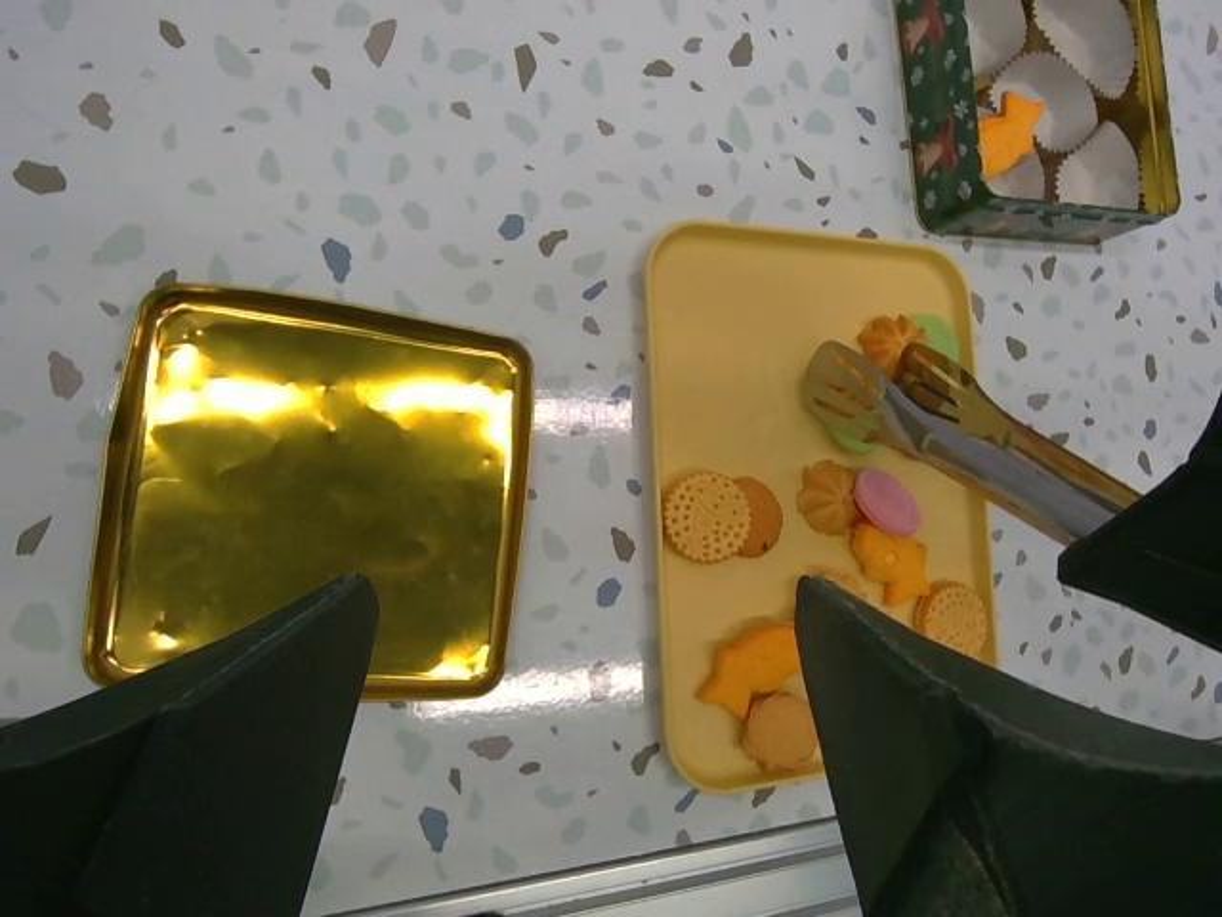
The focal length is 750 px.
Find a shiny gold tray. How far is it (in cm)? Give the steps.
Location: (298, 444)
Edges: (103, 478), (520, 526)
Apparent span = √((520 − 103)² + (526 − 478)²) = 420 px
Physical span ≈ 18.1 cm
Distance = focal length × physical span ÷ apparent span = 750 × 18.1 ÷ 420 = 32.3 cm
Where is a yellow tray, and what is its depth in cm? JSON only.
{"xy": [745, 300], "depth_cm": 42.5}
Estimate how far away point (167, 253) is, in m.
0.331
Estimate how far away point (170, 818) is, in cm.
7.9
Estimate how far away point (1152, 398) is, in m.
0.533
